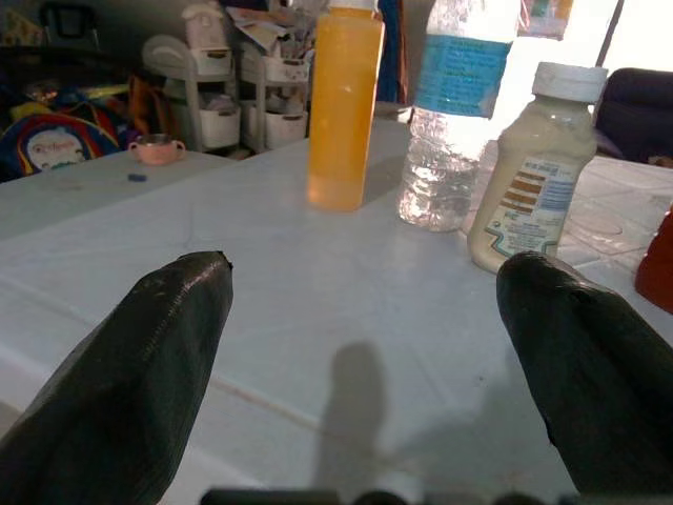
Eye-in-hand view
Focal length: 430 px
**Question:** Need depth of point column 428, row 246 from the camera.
A) 5.4 inches
B) 8.3 inches
C) 12.9 inches
**Answer:** C)

**Question:** Along the viewing direction, how far away is point column 548, row 91?
A) 9.5 inches
B) 4.7 inches
C) 19.3 inches
**Answer:** A)

**Question:** distance from camera to point column 179, row 233?
A) 12.1 inches
B) 8.2 inches
C) 5.6 inches
**Answer:** A)

**Question:** What's the depth to point column 248, row 486?
A) 5.9 inches
B) 2.8 inches
**Answer:** A)

**Question:** How far away does point column 482, row 142 sit from the point where this was shot?
A) 8.0 inches
B) 12.6 inches
**Answer:** B)

**Question:** What's the depth of point column 330, row 420 in this frame?
A) 3.7 inches
B) 22.9 inches
C) 6.8 inches
D) 12.5 inches
**Answer:** C)

**Question:** Estimate how far from the lens point column 190, row 196 is.
A) 14.7 inches
B) 25.8 inches
C) 45.1 inches
D) 78.9 inches
**Answer:** A)

